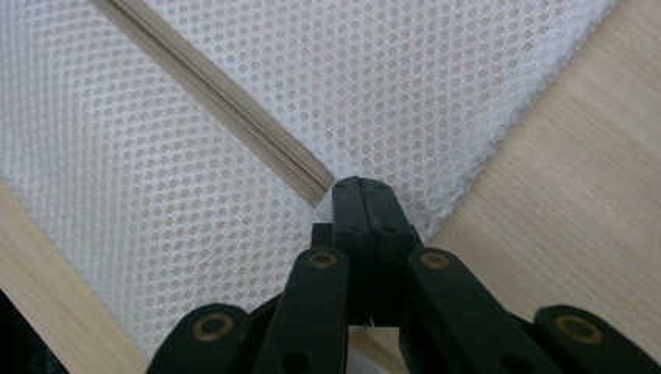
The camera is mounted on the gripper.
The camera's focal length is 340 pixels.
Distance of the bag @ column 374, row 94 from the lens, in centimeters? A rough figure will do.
Close to 10 cm.
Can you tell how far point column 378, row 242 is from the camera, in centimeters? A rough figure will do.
The camera is 7 cm from point column 378, row 242.
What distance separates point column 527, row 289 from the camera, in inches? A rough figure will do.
Looks like 4 in.
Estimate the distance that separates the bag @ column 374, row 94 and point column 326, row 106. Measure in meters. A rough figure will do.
I'd say 0.02 m.
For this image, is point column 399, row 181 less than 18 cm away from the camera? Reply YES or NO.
YES
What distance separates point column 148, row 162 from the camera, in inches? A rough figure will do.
I'd say 5 in.
